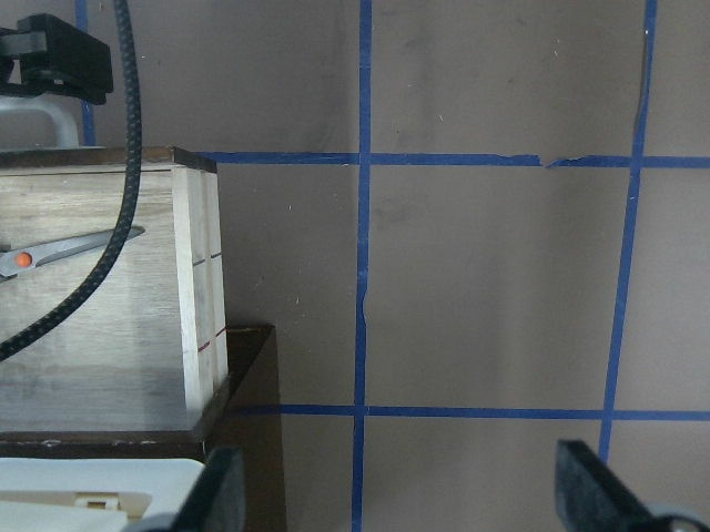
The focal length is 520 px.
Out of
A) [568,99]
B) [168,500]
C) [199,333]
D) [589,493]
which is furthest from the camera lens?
[568,99]

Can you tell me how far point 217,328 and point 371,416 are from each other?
0.716 ft

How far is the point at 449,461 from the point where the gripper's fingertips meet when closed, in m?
0.379

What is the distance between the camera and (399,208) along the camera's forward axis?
0.462 meters

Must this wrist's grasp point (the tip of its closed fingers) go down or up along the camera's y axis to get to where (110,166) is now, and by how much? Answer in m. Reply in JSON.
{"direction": "up", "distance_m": 0.118}

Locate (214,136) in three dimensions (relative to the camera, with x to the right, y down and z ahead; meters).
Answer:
(-0.125, -0.115, 0.453)

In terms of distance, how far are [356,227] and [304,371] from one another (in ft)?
0.483

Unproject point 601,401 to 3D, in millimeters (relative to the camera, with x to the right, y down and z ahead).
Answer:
(235, 128, 493)

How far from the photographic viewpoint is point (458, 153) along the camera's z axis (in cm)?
45.2

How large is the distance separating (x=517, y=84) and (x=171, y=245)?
1.026 feet

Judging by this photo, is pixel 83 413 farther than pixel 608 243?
No

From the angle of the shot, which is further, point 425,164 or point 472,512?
point 472,512

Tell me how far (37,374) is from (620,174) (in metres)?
0.492

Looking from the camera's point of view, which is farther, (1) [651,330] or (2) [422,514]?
(2) [422,514]

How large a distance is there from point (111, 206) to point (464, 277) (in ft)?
0.974

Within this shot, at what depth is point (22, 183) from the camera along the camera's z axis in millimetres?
354

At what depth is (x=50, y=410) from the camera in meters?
0.362

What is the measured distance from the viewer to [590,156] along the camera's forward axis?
45.1 centimetres

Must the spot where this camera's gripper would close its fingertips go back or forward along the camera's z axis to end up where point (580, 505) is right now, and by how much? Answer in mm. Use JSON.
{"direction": "back", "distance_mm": 32}

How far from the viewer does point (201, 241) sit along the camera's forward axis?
1.037ft

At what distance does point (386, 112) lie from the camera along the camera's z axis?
447 millimetres

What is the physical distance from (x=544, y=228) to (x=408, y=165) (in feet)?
0.442

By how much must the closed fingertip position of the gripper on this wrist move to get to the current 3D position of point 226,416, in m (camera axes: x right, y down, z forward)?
(-0.092, 0.033, 0.156)

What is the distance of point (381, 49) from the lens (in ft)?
1.433

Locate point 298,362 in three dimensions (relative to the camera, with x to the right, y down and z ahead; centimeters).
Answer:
(-5.5, 9.1, 49.1)

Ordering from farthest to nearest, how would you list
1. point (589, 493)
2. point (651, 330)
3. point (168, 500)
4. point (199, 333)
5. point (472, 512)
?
point (472, 512)
point (651, 330)
point (199, 333)
point (168, 500)
point (589, 493)

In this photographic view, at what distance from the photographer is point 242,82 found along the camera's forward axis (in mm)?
444
